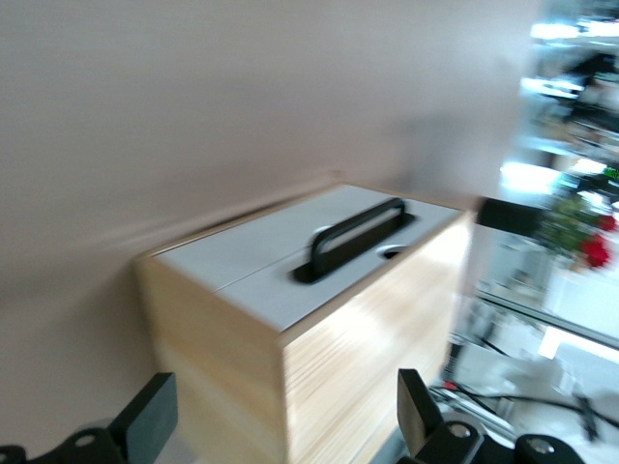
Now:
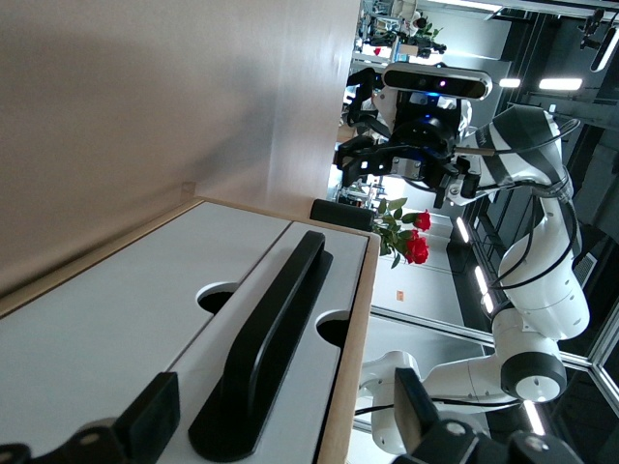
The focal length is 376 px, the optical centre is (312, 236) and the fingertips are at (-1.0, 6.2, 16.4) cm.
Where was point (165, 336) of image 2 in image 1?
[291, 244]
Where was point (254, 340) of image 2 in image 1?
[321, 236]
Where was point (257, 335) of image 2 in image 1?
[324, 235]
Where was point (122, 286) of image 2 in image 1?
[278, 223]
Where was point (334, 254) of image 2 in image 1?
[417, 217]
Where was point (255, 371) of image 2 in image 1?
[320, 249]
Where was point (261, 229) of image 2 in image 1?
[372, 200]
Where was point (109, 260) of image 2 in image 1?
[276, 212]
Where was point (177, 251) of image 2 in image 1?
[314, 210]
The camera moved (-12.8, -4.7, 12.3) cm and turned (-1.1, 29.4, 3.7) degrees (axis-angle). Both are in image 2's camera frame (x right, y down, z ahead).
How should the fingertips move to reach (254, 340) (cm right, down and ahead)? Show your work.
Same point in image 1: (321, 236)
Lens distortion: small
Without the rotation = (321, 236) rotated by (1.1, -29.4, -3.7) degrees = (112, 234)
Shift in x = 112 - 254 = -142 px
Pixels from centre = 112 - 312 = -200 px
Depth = (focal length * move right - pixels from centre * move ahead) / shift = (376 * (-12.8) - (-200) * 12.3) / (-142) = (-4812.8 - (-2460)) / (-142) = -2352.8 / (-142) = 16.6 cm
Right of the camera = (x - centre x) * depth / focal length = (254 - 312) * 16.6 / 376 = -2.6 cm
Down from the camera = (y - centre y) * depth / focal length = (340 - 236) * 16.6 / 376 = 4.6 cm
Offset = (right, down, depth) - fingertips = (-2.6, 4.6, 16.6) - (-1.0, 6.2, 16.4) = (-1.6, -1.6, 0.2) cm
Is that point where the fingertips would close? maybe
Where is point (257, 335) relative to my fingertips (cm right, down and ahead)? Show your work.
Same point in image 1: (324, 235)
Lens distortion: small
Without the rotation = (324, 235) rotated by (1.1, -29.4, -3.7) degrees = (115, 233)
Shift in x = 115 - 257 = -142 px
Pixels from centre = 115 - 312 = -197 px
Depth = (focal length * move right - pixels from centre * move ahead) / shift = (376 * (-12.8) - (-197) * 12.3) / (-142) = (-4812.8 - (-2423.1)) / (-142) = -2389.7 / (-142) = 16.8 cm
Right of the camera = (x - centre x) * depth / focal length = (257 - 312) * 16.8 / 376 = -2.5 cm
Down from the camera = (y - centre y) * depth / focal length = (335 - 236) * 16.8 / 376 = 4.4 cm
Offset = (right, down, depth) - fingertips = (-2.5, 4.4, 16.8) - (-1.0, 6.2, 16.4) = (-1.5, -1.8, 0.4) cm
Is that point where the fingertips would close? maybe
